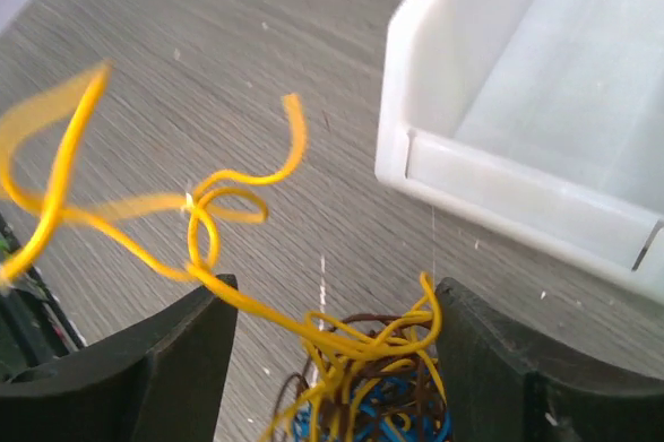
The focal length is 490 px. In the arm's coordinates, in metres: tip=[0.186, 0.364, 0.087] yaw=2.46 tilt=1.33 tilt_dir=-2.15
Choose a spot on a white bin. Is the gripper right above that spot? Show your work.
White bin: at (602, 72)
Where the gripper would land: (389, 333)
Error right in the image ≈ 0.104 m
Error up in the image ≈ 0.110 m
Image right, in the arm's axes = (cos(yaw), sin(yaw)) = (cos(2.46), sin(2.46)) = (-0.777, 0.630)
Image up, in the arm's axes = (-sin(yaw), cos(yaw)) = (-0.630, -0.777)
Move = error right × image right + error up × image up = 0.104 × (-0.777, 0.630) + 0.110 × (-0.630, -0.777) = (-0.150, -0.020) m
Target = tip + move = (0.186, 0.364) + (-0.150, -0.020) = (0.036, 0.344) m
Distance to move = √((-0.150)² + (-0.020)²) = 0.151 m
Lined up (within 0.02 m)? 0.151 ≥ 0.02, so no
